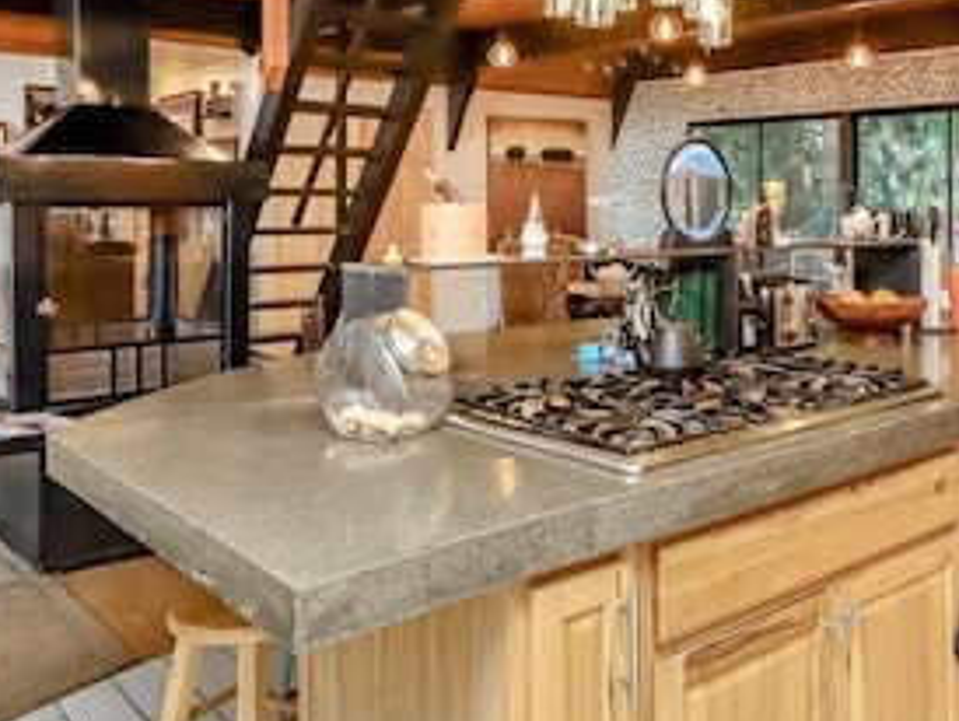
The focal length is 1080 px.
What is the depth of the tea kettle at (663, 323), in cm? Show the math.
Endpoints: (634, 274), (681, 373)
Real span ≈ 24.6 cm
Apparent span = √((681 - 634)² + (373 - 274)²) = 110 px
Depth = focal length × real span / apparent span = 1080 × 24.6 / 110 = 241.5 cm
